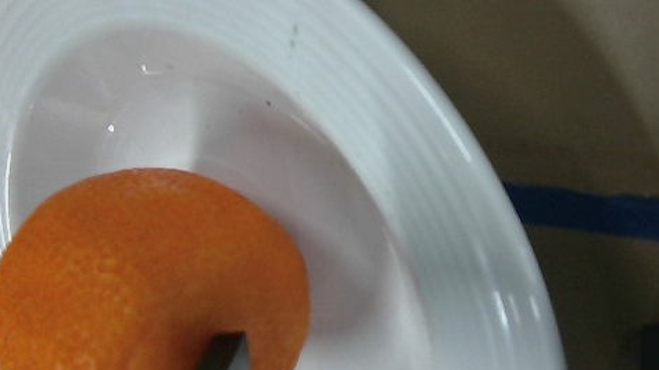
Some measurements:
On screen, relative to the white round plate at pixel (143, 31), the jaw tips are lower.
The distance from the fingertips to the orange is 3 in.
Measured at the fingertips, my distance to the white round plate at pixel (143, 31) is 4 in.
